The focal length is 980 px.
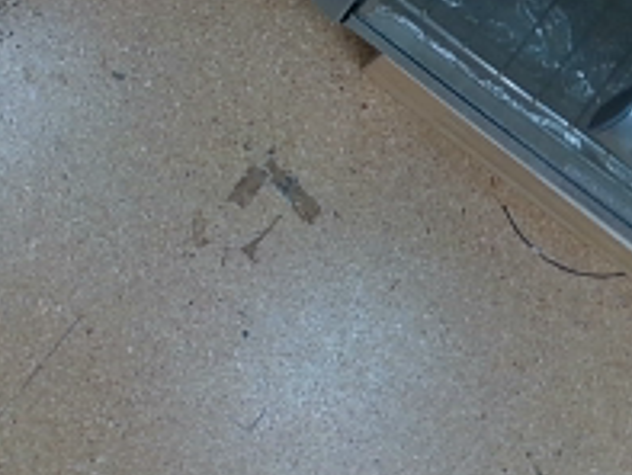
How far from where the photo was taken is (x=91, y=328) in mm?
508

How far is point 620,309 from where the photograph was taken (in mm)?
539

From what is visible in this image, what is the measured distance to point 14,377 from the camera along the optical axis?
1.656ft

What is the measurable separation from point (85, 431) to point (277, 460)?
0.101 m

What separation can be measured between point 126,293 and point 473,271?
0.184 meters

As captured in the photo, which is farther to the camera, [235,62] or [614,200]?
[235,62]

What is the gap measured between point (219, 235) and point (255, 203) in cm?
2.5

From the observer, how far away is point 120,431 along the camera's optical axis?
1.683ft

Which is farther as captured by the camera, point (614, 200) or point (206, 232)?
point (206, 232)

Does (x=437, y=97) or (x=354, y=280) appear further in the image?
(x=354, y=280)

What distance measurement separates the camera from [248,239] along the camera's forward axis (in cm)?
51.5

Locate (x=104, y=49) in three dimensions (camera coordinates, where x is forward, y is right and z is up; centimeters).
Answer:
(50.0, -11.0, 9.7)

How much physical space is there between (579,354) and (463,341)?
0.206 feet

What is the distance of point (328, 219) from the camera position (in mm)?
519

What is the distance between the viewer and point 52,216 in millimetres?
502

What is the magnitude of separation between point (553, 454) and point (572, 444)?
0.012 metres

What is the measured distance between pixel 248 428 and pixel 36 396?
11.1 cm

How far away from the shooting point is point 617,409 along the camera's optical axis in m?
0.542

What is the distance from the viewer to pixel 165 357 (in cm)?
51.4

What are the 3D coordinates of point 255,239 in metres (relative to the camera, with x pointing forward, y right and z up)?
(0.515, -0.032, -0.001)

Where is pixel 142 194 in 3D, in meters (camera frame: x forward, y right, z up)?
(0.507, -0.090, 0.022)
